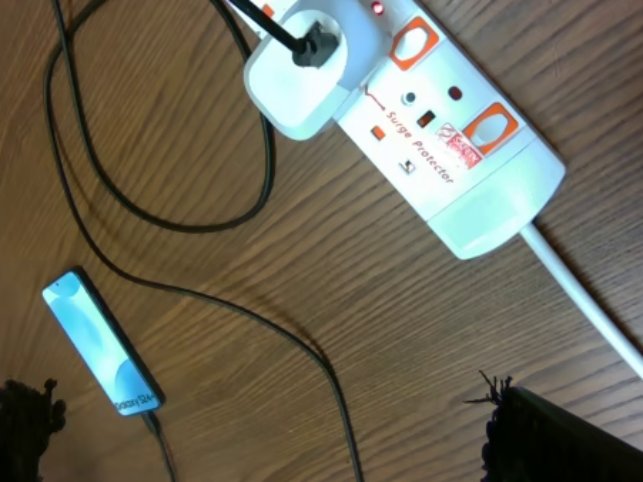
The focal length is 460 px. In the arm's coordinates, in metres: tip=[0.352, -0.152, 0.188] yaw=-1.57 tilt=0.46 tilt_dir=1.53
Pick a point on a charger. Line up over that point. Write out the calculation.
Charger: pixel (310, 44)
Where the gripper would land: (424, 189)
Offset right in the picture ≈ -0.052 m
Offset up in the picture ≈ 0.067 m
Picture right, in the arm's axes = (cos(yaw), sin(yaw)) = (cos(-1.57), sin(-1.57)) = (0.001, -1.000)
Picture up, in the arm's axes = (-sin(yaw), cos(yaw)) = (1.000, 0.001)
Move = offset right · picture right + offset up · picture up = -0.052 · (0.001, -1.000) + 0.067 · (1.000, 0.001) = (0.067, 0.052) m
New position = tip + move = (0.352, -0.152) + (0.067, 0.052) = (0.419, -0.100) m
Distance to move = √(0.067² + 0.052²) = 0.085 m
Lined up before moving (within 0.02 m)? 0.085 ≥ 0.02, so no
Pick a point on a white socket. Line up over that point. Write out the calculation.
White socket: pixel (456, 150)
Where the gripper would land: (424, 189)
Offset right in the picture ≈ 0.012 m
Offset up in the picture ≈ 0.021 m
Picture right, in the arm's axes = (cos(yaw), sin(yaw)) = (cos(-1.57), sin(-1.57)) = (0.001, -1.000)
Picture up, in the arm's axes = (-sin(yaw), cos(yaw)) = (1.000, 0.001)
Move = offset right · picture right + offset up · picture up = 0.012 · (0.001, -1.000) + 0.021 · (1.000, 0.001) = (0.021, -0.012) m
New position = tip + move = (0.352, -0.152) + (0.021, -0.012) = (0.373, -0.164) m
Distance to move = √(0.021² + (-0.012)²) = 0.024 m
Lined up before moving (within 0.02 m)? 0.024 ≥ 0.02, so no
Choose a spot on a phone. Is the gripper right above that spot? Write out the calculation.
Phone: pixel (100, 344)
Where the gripper would land: (424, 189)
Offset right in the picture ≈ -0.287 m
Offset up in the picture ≈ -0.204 m
Picture right, in the arm's axes = (cos(yaw), sin(yaw)) = (cos(-1.57), sin(-1.57)) = (0.001, -1.000)
Picture up, in the arm's axes = (-sin(yaw), cos(yaw)) = (1.000, 0.001)
Move = offset right · picture right + offset up · picture up = -0.287 · (0.001, -1.000) + (-0.204) · (1.000, 0.001) = (-0.204, 0.287) m
New position = tip + move = (0.352, -0.152) + (-0.204, 0.287) = (0.148, 0.135) m
Distance to move = √((-0.204)² + 0.287²) = 0.352 m
Lined up (within 0.02 m)? 0.352 ≥ 0.02, so no
